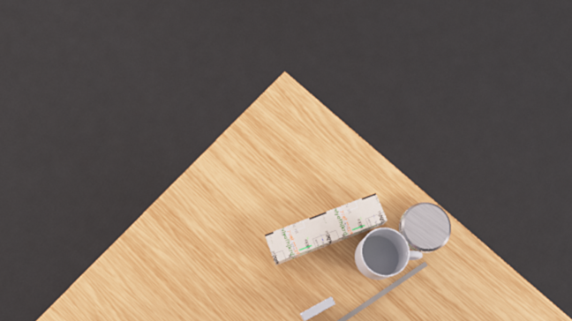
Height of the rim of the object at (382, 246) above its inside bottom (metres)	0.089 metres
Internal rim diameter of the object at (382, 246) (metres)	0.074 metres
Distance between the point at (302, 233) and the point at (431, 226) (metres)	0.221 metres
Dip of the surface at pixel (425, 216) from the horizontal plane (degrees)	0°
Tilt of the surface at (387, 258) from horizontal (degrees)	0°
